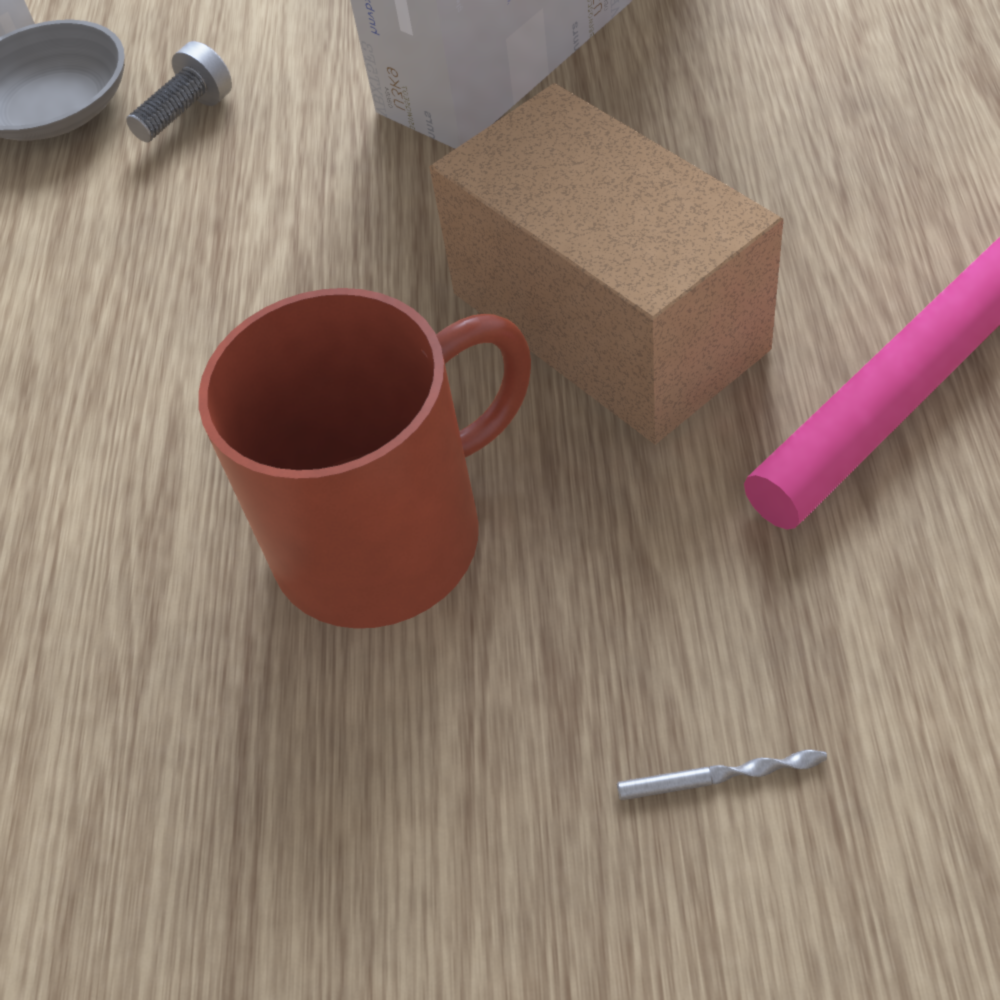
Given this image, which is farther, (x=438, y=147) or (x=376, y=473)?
(x=438, y=147)

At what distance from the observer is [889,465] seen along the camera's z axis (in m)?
0.484

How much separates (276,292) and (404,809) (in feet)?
0.831

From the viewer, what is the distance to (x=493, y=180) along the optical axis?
0.493m

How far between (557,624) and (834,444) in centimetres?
11.8

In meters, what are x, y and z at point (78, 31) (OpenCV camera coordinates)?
(-0.221, -0.246, 0.677)

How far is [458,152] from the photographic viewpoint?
50.5 cm

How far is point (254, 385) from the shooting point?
1.480 feet

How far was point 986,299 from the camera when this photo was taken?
1.623 ft

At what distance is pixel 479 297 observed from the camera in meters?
0.542

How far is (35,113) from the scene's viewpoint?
66.3 cm

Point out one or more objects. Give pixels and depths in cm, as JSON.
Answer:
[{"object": "box", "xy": [610, 257], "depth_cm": 46.3}, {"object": "bolt", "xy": [182, 90], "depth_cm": 63.4}]

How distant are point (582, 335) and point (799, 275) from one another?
0.374ft

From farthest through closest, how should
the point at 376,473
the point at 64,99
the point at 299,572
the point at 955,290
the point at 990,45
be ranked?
the point at 64,99, the point at 990,45, the point at 955,290, the point at 299,572, the point at 376,473

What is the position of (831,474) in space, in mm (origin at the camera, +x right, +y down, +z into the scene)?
(118, -9, 461)

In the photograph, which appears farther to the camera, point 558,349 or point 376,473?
point 558,349

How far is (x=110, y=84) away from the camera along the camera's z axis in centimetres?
64.0

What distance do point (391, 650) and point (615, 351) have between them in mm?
137
